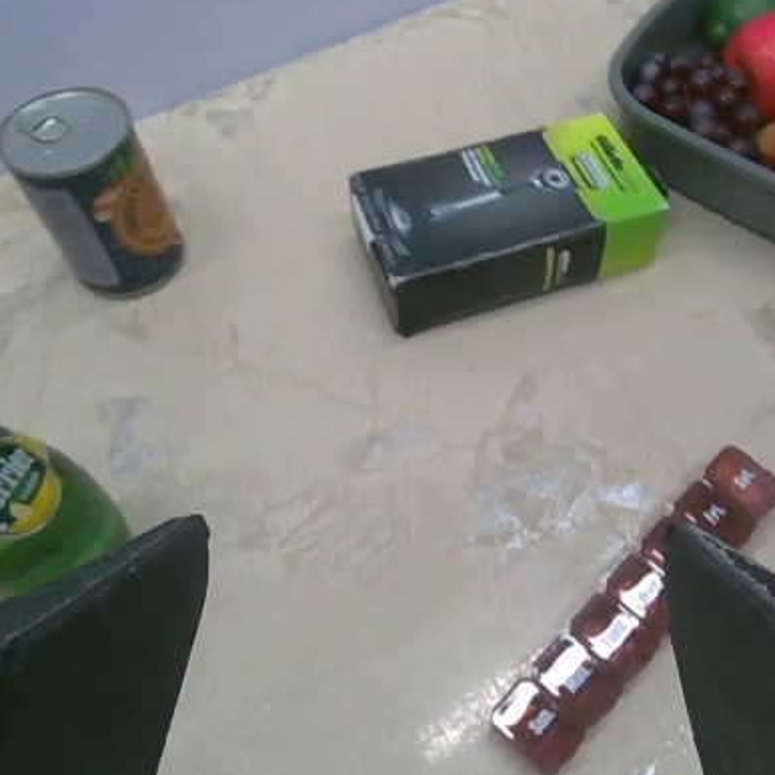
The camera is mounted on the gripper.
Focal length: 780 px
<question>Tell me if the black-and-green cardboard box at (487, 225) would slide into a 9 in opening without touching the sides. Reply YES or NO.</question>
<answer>YES</answer>
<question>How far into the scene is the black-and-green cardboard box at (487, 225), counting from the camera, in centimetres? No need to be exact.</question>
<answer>I'd say 48 cm.</answer>
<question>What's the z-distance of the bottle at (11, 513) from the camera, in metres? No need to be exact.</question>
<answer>About 0.31 m.</answer>
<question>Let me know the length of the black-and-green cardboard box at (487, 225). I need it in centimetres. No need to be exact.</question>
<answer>Around 19 cm long.</answer>
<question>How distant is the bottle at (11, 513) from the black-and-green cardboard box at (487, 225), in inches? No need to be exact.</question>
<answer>The distance is about 12 in.</answer>
